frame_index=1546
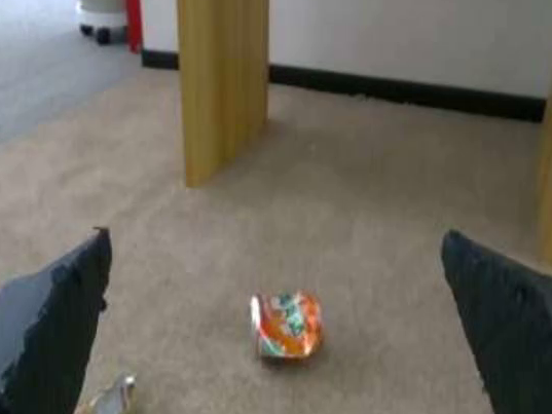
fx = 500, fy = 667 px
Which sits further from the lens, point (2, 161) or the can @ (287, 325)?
Point (2, 161)
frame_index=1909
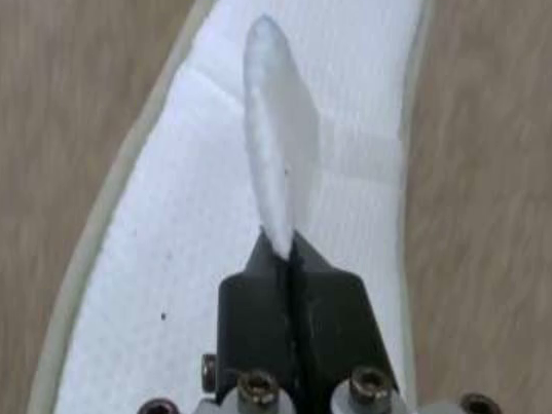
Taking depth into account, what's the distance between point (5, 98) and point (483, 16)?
36.9 cm
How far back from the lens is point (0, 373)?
25.3 cm
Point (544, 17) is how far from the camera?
43.7 cm
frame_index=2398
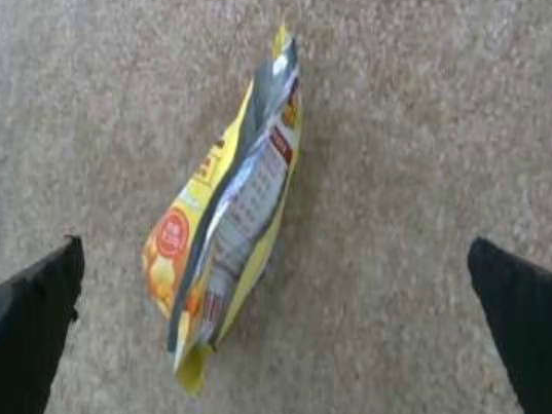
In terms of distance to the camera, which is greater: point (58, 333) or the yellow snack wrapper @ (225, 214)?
The yellow snack wrapper @ (225, 214)
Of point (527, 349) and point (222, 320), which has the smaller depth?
Point (527, 349)
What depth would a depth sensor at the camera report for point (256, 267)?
20.6 cm
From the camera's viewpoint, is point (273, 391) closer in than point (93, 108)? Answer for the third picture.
Yes
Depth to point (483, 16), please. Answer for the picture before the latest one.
42.9 cm
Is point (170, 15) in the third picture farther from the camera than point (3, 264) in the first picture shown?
No
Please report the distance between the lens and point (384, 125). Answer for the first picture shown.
137.5 cm
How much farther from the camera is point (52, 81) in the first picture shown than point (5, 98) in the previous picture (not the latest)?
136.5 cm
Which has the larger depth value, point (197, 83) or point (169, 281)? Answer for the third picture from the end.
Point (197, 83)
